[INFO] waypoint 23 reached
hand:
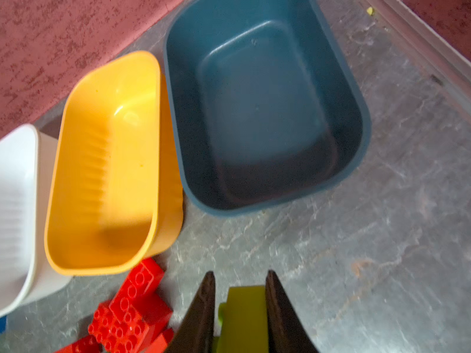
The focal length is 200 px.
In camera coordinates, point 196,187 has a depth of 19.2 cm.
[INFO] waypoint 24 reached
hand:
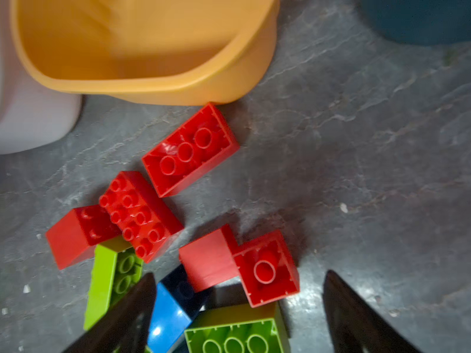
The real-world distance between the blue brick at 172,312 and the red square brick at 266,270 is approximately 6.6 cm.
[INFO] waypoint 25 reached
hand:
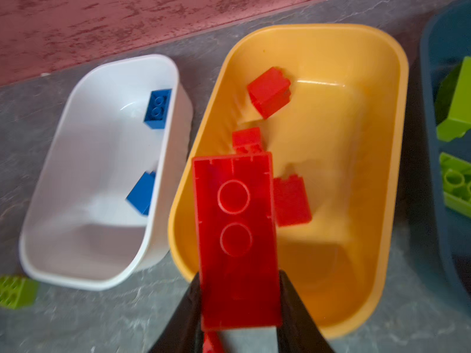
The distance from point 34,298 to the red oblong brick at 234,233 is 35.0 cm.
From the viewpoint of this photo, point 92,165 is 28.6 cm away.
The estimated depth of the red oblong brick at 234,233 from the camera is 7.9 cm.
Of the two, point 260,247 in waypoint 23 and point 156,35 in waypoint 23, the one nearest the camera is point 260,247 in waypoint 23.
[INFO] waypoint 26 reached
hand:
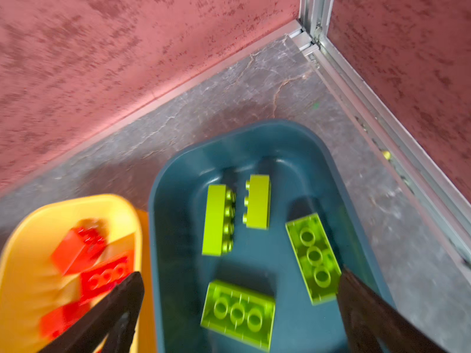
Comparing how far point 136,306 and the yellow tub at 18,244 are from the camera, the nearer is point 136,306.
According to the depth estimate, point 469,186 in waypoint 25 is 15.8 cm from the camera.
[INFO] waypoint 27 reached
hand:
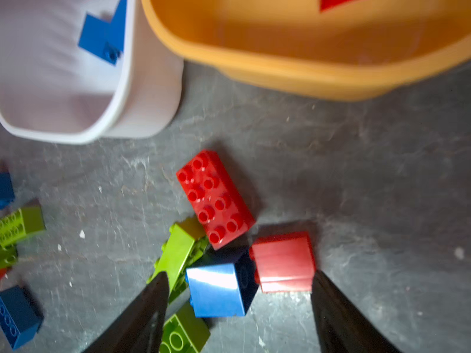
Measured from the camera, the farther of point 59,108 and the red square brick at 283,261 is point 59,108.
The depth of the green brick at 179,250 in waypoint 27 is 14.4 cm.
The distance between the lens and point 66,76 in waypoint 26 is 24.8 cm.
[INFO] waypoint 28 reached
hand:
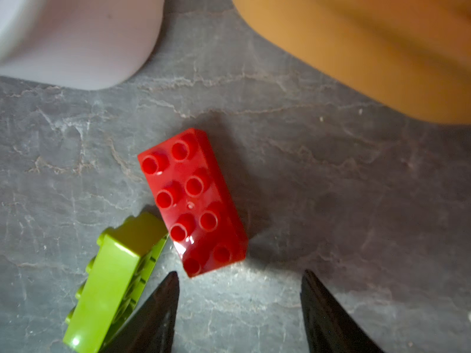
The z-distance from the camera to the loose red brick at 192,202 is 9.6 cm.
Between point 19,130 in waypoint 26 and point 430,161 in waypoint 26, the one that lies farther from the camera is point 19,130 in waypoint 26.
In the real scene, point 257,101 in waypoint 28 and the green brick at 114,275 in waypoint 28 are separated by 10.4 cm, point to point.
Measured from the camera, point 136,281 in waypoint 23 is 23.5 cm away.
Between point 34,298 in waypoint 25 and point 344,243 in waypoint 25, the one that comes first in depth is point 344,243 in waypoint 25.
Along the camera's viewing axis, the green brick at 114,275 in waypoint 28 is 9.3 cm out.
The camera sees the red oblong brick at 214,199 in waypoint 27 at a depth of 14.5 cm.
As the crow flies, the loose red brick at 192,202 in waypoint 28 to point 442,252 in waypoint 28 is 12.6 cm.
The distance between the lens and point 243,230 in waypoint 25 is 8.0 cm.
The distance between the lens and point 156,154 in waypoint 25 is 27.7 cm.
